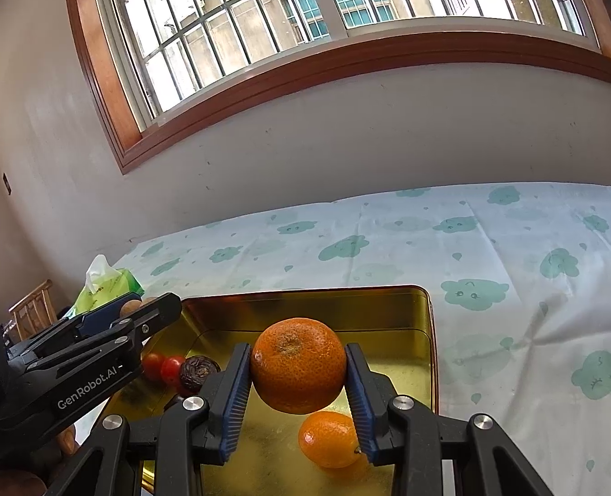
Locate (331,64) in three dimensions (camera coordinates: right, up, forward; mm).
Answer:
(53, 367, 464)

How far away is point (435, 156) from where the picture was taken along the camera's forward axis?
1.647 feet

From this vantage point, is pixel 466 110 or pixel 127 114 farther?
pixel 127 114

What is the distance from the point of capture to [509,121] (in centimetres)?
40.1

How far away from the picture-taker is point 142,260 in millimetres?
582

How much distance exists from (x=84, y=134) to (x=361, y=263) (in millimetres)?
1107

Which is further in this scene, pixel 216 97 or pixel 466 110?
pixel 216 97

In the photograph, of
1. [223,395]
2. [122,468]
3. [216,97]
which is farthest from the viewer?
[216,97]

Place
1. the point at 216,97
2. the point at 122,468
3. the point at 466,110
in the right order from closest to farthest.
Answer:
the point at 122,468 < the point at 466,110 < the point at 216,97

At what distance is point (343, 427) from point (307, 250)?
26.8 centimetres

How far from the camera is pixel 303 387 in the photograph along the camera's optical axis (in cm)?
9.2

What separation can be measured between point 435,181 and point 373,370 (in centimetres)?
46.5

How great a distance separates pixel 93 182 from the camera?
0.88 m

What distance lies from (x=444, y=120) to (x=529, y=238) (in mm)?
310

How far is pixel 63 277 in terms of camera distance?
1.57 meters

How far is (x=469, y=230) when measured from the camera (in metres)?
0.31

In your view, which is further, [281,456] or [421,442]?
[281,456]

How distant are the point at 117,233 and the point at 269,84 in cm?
89.1

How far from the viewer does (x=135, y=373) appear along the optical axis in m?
0.10

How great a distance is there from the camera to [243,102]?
560 millimetres

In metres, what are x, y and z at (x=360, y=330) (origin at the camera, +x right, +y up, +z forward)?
(0.047, -0.068, 0.224)

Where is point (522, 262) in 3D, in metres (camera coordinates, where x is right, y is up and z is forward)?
(0.229, -0.008, 0.229)

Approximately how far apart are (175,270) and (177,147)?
16.01 inches
